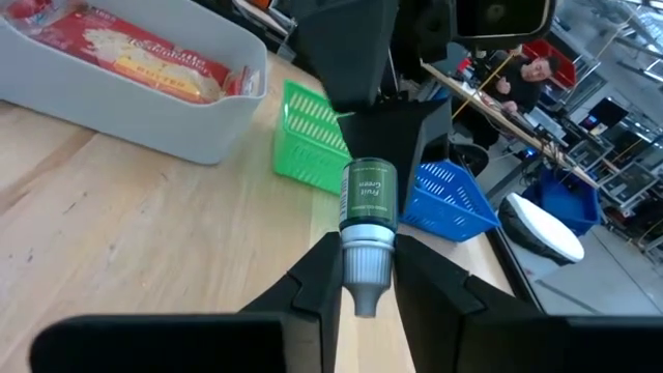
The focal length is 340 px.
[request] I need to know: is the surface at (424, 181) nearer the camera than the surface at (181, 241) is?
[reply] No
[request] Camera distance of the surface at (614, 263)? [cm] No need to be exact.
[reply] 404
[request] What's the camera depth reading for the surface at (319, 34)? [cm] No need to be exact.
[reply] 10
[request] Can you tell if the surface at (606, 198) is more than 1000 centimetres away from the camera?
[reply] No
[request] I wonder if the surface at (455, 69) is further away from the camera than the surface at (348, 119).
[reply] Yes
